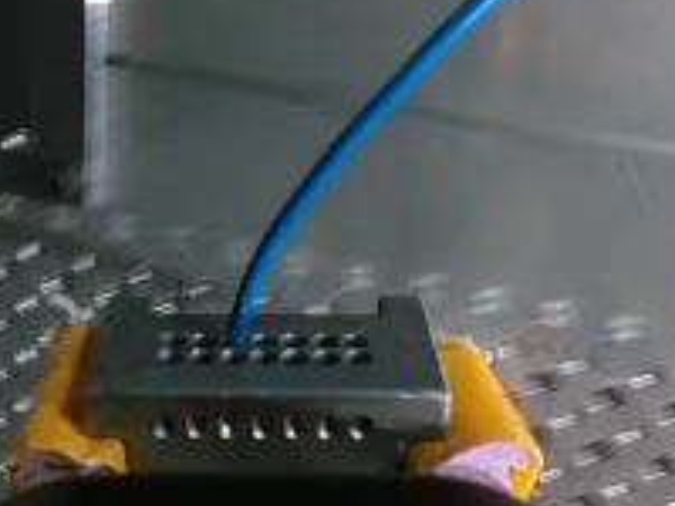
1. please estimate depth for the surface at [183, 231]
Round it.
~32 centimetres
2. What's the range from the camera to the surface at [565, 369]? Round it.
~32 centimetres
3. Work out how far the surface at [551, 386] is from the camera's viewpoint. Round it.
~32 centimetres
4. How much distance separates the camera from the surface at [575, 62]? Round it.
~29 centimetres
